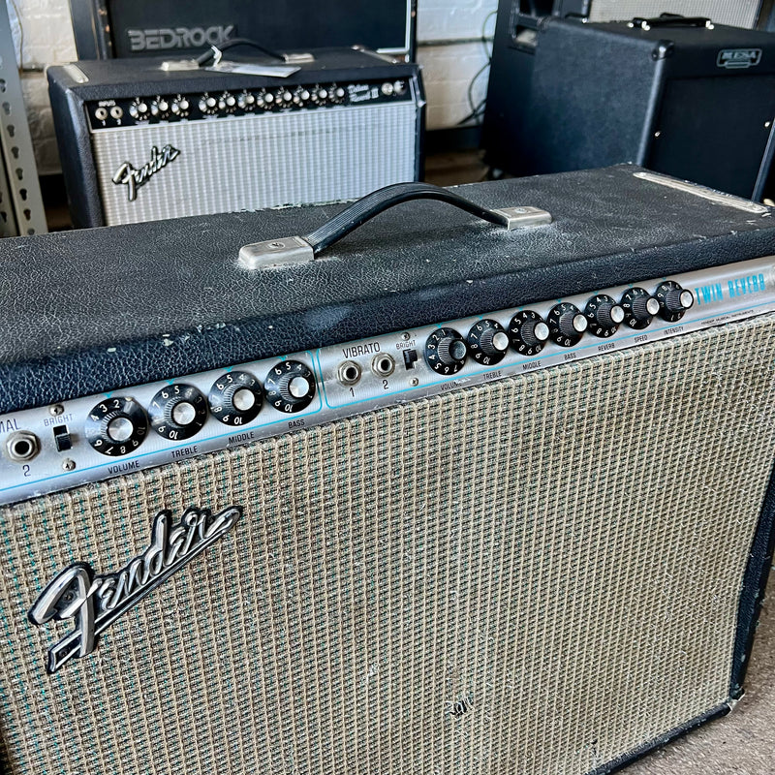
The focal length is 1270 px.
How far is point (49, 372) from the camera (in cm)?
71.8
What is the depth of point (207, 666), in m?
0.793
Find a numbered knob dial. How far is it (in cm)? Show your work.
Pixel: (116, 426)
Edge pixels: (86, 439), (144, 415)
Size in pixels = √((144 - 86)² + (439 - 415)²) = 63 px
Real size ≈ 3.6 cm
Distance from the camera = focal length × real size / size in pixels = 1270 × 3.6 / 63 = 72.6 cm
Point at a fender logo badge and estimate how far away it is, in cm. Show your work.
Pixel: (125, 581)
Edge pixels: (49, 649), (237, 506)
Size in pixels = √((237 - 49)² + (649 - 506)²) = 236 px
Real size ≈ 13.9 cm
Distance from the camera = focal length × real size / size in pixels = 1270 × 13.9 / 236 = 74.8 cm
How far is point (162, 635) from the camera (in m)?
0.772
